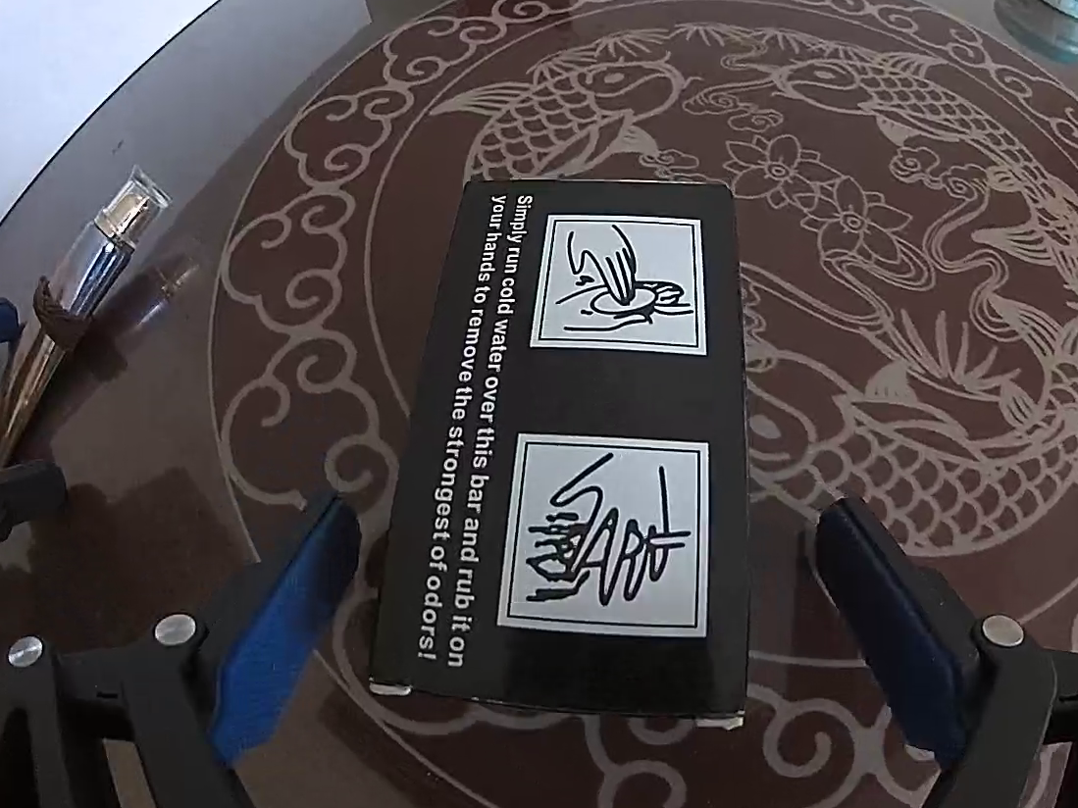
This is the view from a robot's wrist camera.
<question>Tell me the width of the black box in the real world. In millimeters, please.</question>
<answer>56</answer>
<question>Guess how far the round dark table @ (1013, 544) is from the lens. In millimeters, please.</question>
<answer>109</answer>
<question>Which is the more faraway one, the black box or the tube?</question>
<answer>tube</answer>
